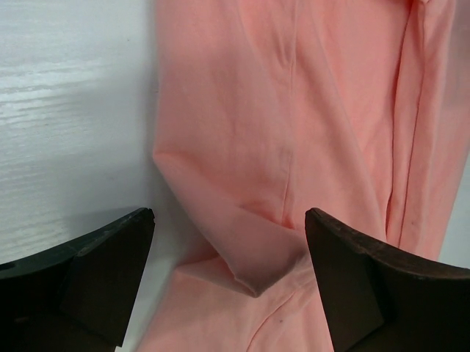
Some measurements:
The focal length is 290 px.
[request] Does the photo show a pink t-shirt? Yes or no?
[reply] Yes
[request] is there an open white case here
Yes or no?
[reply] No
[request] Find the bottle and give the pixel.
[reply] No bottle in view
